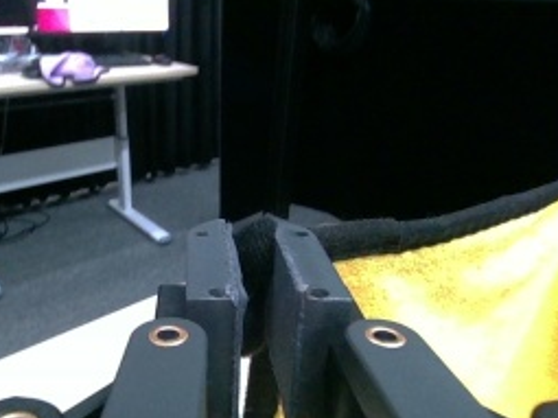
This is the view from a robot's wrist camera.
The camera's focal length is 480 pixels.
nearer the camera, the point at 421,99 or the point at 42,366 = point at 42,366
the point at 340,154 / the point at 421,99 distance (metres) = 0.33
greater camera distance (the point at 340,154, the point at 152,202) = point at 152,202
the point at 252,279 depth estimate (metres) = 0.11
the point at 71,128 camera depth (metres) = 2.22
